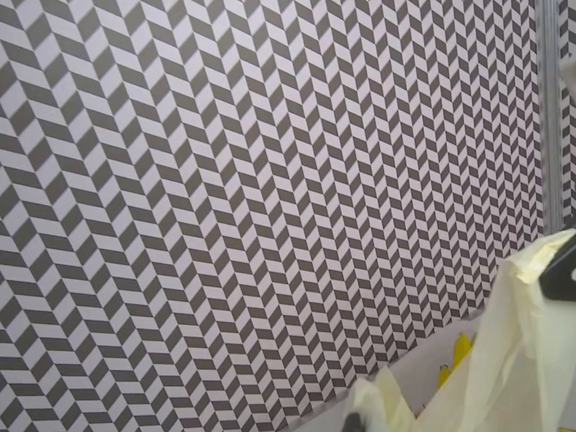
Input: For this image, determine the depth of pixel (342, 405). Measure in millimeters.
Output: 661 mm.
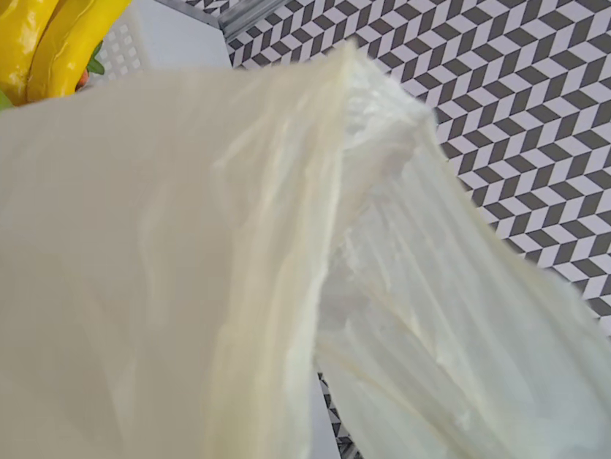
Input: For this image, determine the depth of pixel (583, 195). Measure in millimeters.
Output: 721 mm.
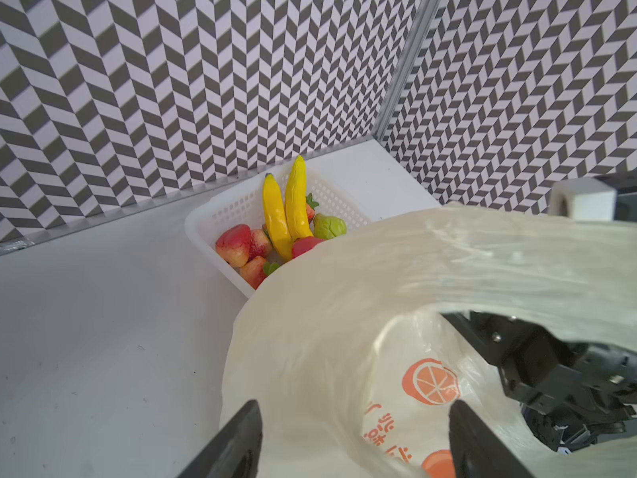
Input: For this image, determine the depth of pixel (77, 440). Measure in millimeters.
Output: 331 mm.
